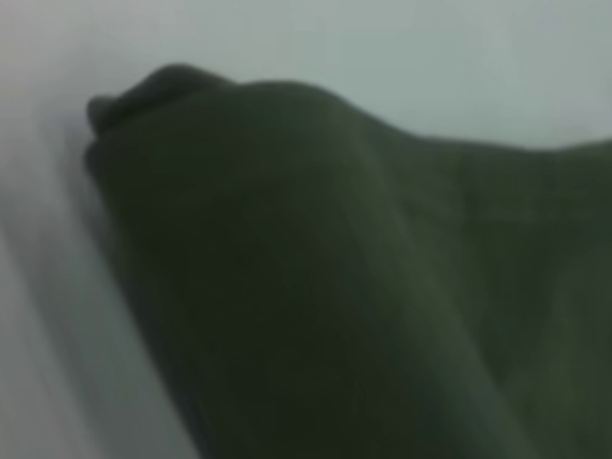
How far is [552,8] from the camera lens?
432mm

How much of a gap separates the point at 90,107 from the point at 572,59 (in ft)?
0.815

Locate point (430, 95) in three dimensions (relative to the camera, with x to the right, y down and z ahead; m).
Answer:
(0.035, -0.037, 0.330)

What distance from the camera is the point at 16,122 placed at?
209 mm

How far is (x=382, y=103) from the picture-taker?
30.7 centimetres

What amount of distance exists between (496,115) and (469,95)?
0.014 metres

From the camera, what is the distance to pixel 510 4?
1.321ft

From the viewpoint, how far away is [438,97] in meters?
0.332

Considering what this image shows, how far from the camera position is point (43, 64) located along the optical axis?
220 mm

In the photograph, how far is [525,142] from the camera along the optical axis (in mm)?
366

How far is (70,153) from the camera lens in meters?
0.216

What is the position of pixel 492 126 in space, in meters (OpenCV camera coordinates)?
(0.056, -0.031, 0.351)

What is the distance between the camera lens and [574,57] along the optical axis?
16.88 inches

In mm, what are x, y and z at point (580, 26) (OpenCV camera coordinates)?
(103, -77, 447)
